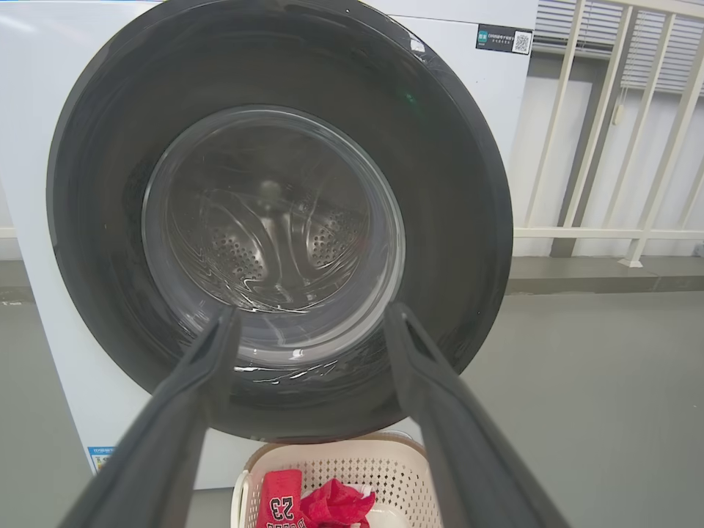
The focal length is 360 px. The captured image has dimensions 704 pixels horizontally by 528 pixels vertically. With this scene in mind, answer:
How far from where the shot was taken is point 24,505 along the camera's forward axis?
52.6cm

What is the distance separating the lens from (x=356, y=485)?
56.2 cm

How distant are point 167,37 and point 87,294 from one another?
11.39 inches

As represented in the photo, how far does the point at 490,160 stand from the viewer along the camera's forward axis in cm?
31.8

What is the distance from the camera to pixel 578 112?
60.26 inches

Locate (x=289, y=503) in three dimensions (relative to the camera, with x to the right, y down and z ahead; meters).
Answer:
(-0.087, 0.333, 0.493)

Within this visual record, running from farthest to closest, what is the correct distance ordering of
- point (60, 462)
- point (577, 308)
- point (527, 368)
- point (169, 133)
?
point (577, 308) → point (527, 368) → point (60, 462) → point (169, 133)

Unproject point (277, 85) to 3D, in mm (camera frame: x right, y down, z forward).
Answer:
(-71, -171, 331)

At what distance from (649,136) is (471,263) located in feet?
5.47

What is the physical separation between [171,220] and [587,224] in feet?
6.00

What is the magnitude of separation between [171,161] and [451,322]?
0.35 metres

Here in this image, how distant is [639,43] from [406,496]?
1715 mm

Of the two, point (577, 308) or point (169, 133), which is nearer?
point (169, 133)

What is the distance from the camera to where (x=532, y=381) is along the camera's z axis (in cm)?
96.6

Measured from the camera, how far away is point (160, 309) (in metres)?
0.43

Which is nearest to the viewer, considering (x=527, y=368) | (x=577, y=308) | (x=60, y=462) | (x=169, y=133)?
(x=169, y=133)

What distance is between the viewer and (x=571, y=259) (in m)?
1.78

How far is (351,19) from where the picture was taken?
0.28 metres

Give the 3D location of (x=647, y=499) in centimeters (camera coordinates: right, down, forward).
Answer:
(51.7, 41.3, 66.4)

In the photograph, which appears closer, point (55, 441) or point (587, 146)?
point (55, 441)

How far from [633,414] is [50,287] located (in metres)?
1.16

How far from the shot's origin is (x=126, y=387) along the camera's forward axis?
1.558 ft

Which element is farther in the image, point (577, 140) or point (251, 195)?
point (577, 140)
